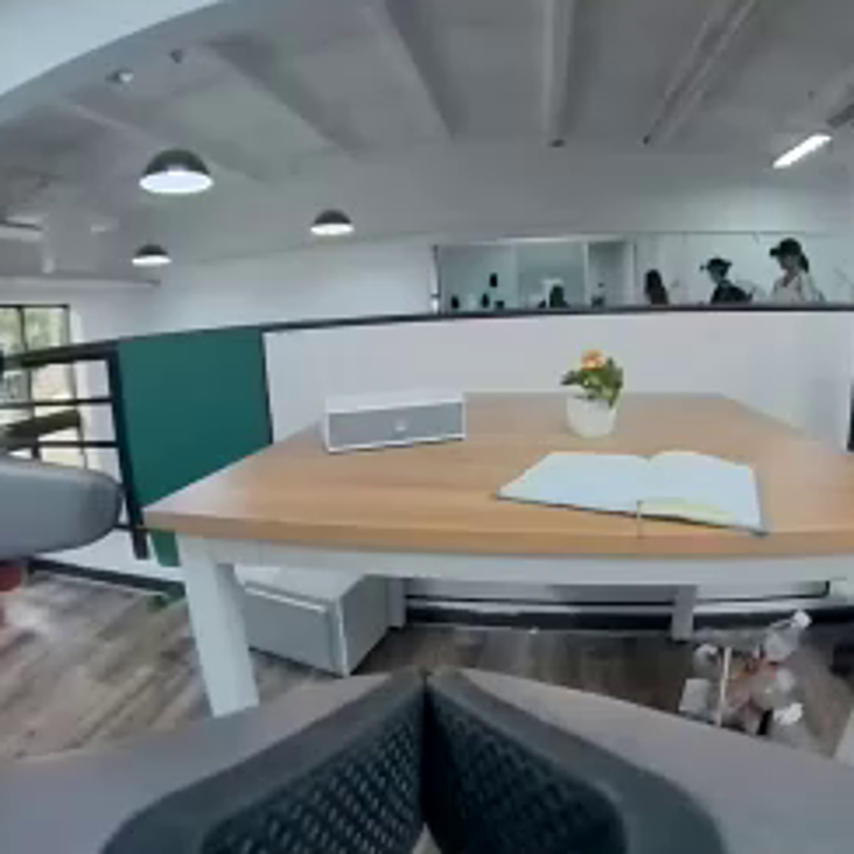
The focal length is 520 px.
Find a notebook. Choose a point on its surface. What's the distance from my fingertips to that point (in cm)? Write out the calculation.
Where the fingertips would meet: at (392, 657), depth ≈ 10.7 cm
Notebook: at (642, 495), depth ≈ 57.2 cm
Ahead = object depth − fingertip depth = 57.2 − 10.7 = 46.5 cm
Right of the fingertips ≈ 25.5 cm
Down from the fingertips ≈ 4.5 cm
Straight-line distance = √(ahead² + right² + down²) = √(46.5² + 25.5² + 4.5²) = 53.2 cm
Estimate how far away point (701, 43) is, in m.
3.789
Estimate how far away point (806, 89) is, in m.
4.121
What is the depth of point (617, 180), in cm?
558.2
